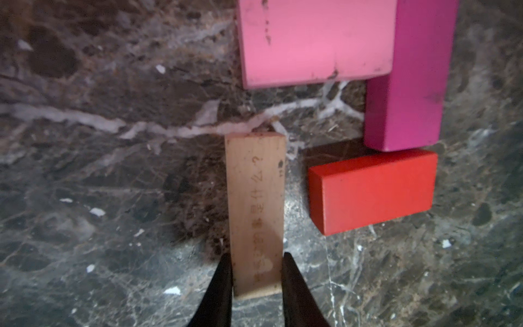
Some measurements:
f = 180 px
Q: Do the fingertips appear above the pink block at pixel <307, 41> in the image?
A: no
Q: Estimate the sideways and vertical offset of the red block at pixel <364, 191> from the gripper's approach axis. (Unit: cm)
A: right 5.0 centimetres and up 3.6 centimetres
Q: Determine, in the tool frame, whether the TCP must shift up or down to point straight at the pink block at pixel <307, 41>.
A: up
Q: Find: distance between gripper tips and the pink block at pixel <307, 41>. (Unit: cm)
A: about 9.7 centimetres
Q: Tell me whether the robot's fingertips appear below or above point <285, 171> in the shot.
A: below
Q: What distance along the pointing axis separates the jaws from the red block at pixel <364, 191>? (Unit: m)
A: about 0.008 metres
